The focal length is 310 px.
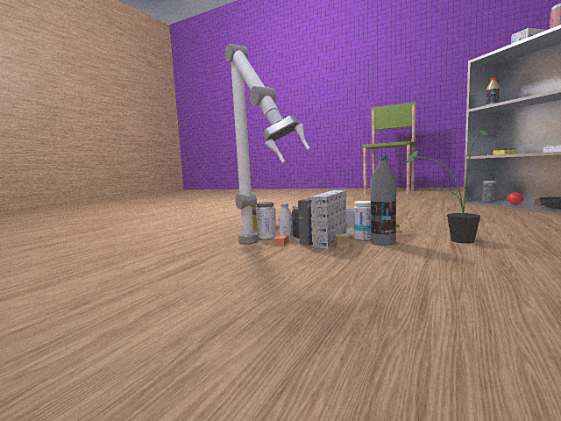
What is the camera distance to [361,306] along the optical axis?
63.9cm

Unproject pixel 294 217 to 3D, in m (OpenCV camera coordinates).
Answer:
(0.058, 0.026, 1.265)

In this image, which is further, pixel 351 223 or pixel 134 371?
pixel 351 223

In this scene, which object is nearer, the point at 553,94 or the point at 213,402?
the point at 213,402

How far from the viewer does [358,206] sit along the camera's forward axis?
46.11 inches

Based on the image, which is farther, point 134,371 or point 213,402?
point 134,371

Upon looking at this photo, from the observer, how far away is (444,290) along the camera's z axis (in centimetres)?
69.7

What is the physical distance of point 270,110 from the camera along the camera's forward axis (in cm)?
95.4

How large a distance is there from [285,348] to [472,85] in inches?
81.91

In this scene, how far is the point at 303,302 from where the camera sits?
67.2 centimetres

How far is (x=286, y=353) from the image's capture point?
1.603 feet

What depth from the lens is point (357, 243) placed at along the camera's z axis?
1147 mm

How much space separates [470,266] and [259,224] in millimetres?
736

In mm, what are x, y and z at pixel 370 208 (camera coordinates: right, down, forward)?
(330, -8, 1155)

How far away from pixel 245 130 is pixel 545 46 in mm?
1722

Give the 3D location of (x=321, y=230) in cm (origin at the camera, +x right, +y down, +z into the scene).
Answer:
(14.2, 6.9, 109.1)

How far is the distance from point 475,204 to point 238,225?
4.784ft

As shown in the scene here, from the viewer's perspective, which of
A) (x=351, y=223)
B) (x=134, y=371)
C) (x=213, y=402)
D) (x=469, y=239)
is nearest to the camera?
(x=213, y=402)

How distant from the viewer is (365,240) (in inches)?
46.25

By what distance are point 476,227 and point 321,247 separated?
529 millimetres

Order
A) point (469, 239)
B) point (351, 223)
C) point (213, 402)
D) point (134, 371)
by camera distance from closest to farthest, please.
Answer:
point (213, 402), point (134, 371), point (469, 239), point (351, 223)

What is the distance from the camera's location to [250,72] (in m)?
1.04

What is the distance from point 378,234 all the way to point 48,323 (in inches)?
37.19
